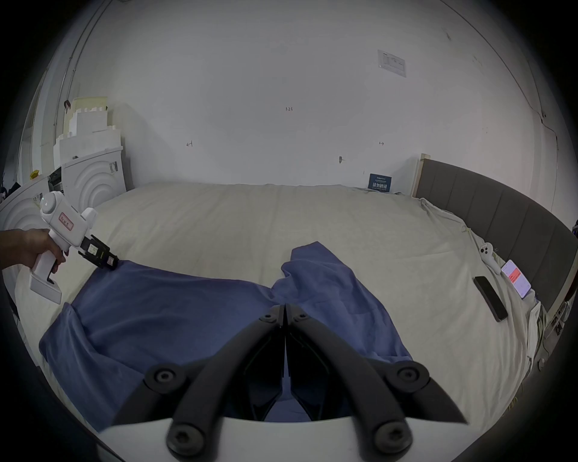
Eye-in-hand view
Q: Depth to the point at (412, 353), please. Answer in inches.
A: approximately 6.6 inches
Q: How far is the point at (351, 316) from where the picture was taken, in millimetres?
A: approximately 223 millimetres
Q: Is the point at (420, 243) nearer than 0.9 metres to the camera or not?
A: yep
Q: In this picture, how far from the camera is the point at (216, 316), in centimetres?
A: approximately 21.8 centimetres
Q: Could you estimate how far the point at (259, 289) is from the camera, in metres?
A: approximately 0.269 metres
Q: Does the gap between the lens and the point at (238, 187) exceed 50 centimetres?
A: yep
